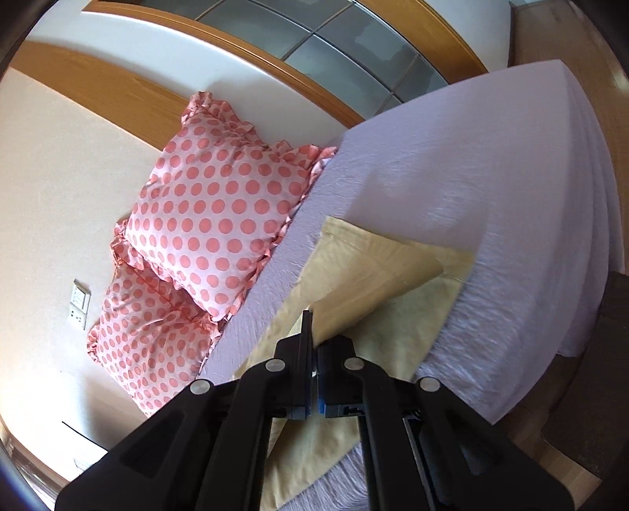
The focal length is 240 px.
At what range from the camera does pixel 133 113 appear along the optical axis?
0.438m

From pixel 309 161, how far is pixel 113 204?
552 millimetres

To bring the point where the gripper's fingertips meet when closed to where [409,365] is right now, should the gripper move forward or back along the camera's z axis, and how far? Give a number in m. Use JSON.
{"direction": "back", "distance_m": 0.027}

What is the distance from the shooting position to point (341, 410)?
0.067m

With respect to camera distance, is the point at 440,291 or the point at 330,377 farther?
the point at 440,291

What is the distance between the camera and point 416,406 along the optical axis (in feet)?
0.202

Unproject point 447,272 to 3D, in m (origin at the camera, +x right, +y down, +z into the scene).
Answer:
(0.069, 0.009, 0.112)

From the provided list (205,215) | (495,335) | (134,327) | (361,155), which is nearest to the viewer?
(495,335)

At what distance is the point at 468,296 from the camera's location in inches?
3.74

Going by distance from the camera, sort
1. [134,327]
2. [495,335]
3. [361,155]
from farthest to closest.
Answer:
1. [134,327]
2. [361,155]
3. [495,335]

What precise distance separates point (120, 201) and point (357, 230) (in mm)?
656

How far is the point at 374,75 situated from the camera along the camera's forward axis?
911 mm

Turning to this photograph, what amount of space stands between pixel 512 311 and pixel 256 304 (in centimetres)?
34.3

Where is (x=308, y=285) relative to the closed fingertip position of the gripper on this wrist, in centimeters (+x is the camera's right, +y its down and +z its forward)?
(-0.7, -0.7, 10.7)

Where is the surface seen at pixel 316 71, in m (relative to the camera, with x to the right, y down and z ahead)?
(0.010, -0.807, 0.841)

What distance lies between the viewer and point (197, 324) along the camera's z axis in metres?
0.543

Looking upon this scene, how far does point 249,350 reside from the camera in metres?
0.288

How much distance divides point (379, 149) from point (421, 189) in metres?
0.131

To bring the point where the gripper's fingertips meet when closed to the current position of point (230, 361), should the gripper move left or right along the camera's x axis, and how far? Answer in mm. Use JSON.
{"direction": "left", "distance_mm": 133}

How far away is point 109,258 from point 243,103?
1.913 ft

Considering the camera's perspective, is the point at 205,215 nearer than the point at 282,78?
Yes

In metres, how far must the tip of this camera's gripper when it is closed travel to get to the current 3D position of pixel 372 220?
0.112

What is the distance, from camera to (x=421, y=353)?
0.100 metres

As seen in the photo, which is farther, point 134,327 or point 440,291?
point 134,327

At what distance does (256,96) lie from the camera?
0.544 meters

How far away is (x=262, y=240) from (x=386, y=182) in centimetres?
27.6

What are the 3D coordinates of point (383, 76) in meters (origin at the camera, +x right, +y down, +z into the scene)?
(0.340, -0.885, 0.922)
